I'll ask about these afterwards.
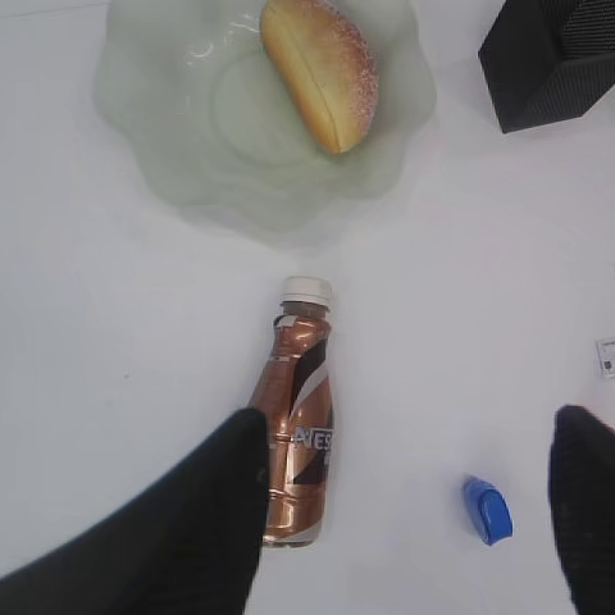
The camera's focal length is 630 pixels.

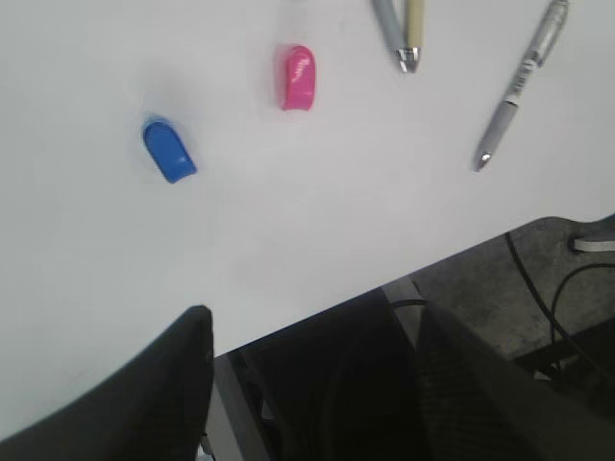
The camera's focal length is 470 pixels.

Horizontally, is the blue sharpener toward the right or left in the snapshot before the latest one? Right.
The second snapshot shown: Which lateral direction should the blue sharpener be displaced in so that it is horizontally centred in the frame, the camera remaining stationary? Right.
